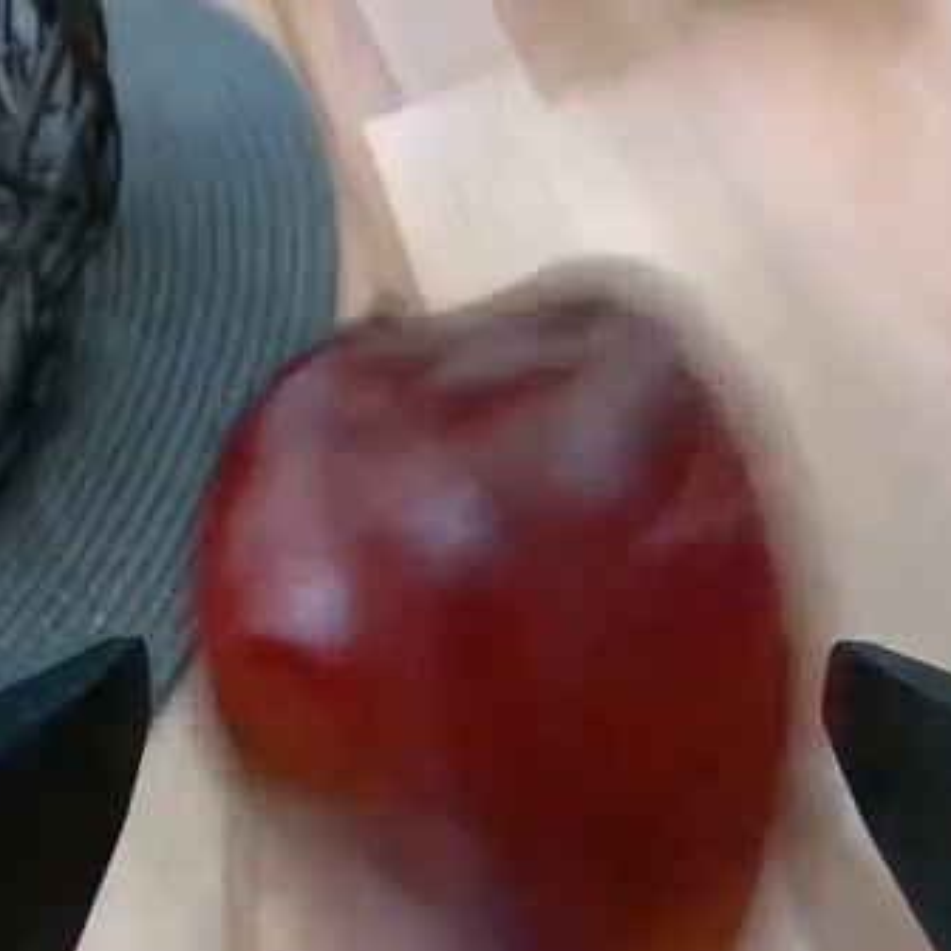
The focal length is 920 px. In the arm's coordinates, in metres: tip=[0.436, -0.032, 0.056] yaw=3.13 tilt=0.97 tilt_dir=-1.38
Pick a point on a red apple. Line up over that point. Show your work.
Red apple: pixel (493, 598)
Spot straight below the gripper: (495, 677)
Error right in the image ≈ 0.004 m
Error up in the image ≈ 0.000 m
Image right, in the arm's axes = (cos(yaw), sin(yaw)) = (cos(3.13), sin(3.13)) = (-1.000, 0.012)
Image up, in the arm's axes = (-sin(yaw), cos(yaw)) = (-0.012, -1.000)
Move = error right * image right + error up * image up = 0.004 * (-1.000, 0.012) + 0.000 * (-0.012, -1.000) = (-0.004, 0.000) m
New position = tip + move = (0.436, -0.032) + (-0.004, 0.000) = (0.432, -0.032) m
Length of the move = sqrt((-0.004)^2 + 0.000^2) = 0.004 m
Lined up before the move (within 0.02 m)? 0.004 < 0.02, so yes
